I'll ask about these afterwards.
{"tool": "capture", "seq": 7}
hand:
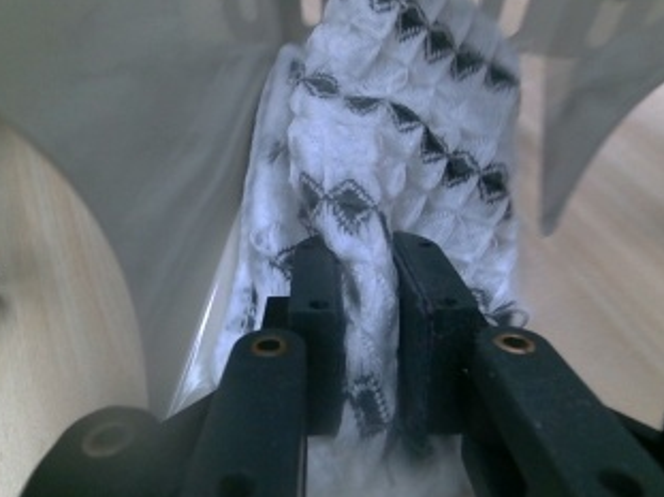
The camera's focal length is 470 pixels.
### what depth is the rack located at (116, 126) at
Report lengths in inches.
roughly 3.5 inches

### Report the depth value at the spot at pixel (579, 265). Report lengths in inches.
roughly 5.2 inches

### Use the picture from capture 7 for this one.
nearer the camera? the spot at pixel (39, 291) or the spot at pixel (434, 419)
the spot at pixel (434, 419)

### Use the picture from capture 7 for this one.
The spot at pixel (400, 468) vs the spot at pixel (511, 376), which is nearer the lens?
the spot at pixel (511, 376)

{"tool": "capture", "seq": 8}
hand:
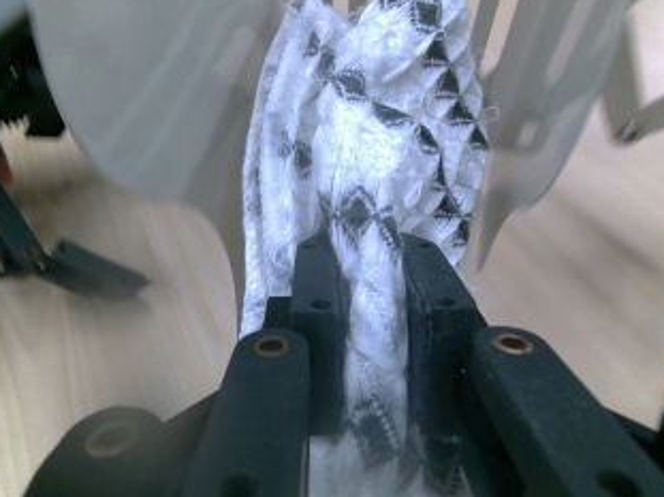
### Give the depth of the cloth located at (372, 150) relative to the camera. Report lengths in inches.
roughly 3.9 inches

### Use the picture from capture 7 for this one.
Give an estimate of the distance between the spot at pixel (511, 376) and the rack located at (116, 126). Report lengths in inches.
roughly 3.2 inches

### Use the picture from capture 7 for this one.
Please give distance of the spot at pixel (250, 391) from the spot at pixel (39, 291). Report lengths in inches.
roughly 4.2 inches

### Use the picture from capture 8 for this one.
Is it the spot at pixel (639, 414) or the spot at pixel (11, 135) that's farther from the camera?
the spot at pixel (11, 135)

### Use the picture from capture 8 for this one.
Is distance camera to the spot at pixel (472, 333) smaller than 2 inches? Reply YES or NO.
NO

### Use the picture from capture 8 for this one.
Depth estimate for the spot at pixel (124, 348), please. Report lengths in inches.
roughly 7.8 inches

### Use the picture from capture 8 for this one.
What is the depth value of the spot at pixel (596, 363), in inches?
roughly 7.6 inches

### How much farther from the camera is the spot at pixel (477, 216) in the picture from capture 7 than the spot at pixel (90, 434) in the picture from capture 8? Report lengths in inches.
2.5 inches

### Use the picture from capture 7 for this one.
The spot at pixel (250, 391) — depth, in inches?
roughly 2.3 inches

